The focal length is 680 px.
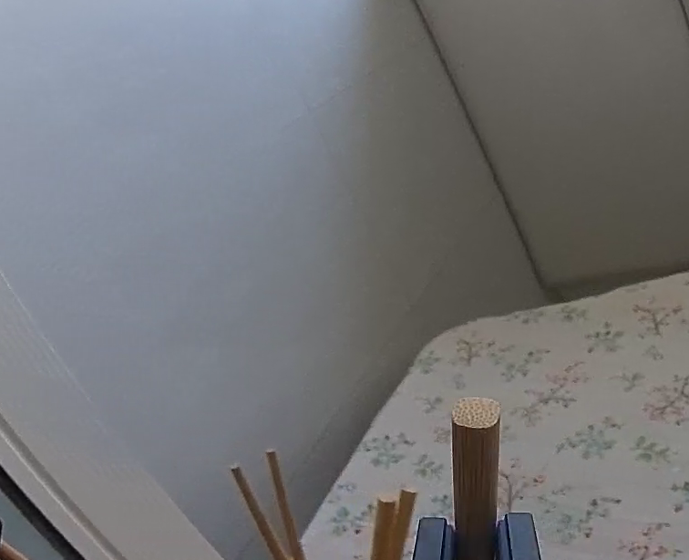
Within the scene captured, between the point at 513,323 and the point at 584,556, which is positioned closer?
the point at 584,556

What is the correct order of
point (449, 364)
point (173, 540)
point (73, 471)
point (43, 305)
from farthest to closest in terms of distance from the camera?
point (449, 364) → point (43, 305) → point (173, 540) → point (73, 471)

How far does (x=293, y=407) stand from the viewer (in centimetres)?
72.2

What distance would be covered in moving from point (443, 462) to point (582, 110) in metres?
0.650

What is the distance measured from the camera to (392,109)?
3.084ft

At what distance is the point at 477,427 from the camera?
0.292 ft

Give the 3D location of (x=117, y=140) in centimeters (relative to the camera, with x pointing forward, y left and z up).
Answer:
(60.9, 21.7, 13.3)

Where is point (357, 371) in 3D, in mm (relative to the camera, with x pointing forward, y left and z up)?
(809, -15, -109)

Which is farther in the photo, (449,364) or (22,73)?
(449,364)

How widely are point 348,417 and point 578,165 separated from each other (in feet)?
1.839

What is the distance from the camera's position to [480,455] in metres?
0.090

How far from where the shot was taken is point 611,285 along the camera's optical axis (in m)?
1.121

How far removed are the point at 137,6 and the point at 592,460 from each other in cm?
60.4

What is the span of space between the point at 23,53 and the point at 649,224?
924mm

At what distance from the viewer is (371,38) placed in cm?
92.6

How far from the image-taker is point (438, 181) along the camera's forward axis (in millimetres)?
1002

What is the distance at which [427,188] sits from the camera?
3.203 feet

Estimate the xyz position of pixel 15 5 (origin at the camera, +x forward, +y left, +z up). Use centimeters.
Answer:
(53.4, 30.9, 25.2)

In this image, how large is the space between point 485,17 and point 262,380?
0.645 m

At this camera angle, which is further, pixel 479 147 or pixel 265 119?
pixel 479 147

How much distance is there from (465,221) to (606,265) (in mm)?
277

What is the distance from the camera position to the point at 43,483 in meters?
0.385

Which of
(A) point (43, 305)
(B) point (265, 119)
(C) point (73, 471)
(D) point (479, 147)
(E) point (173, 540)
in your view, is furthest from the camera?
(D) point (479, 147)
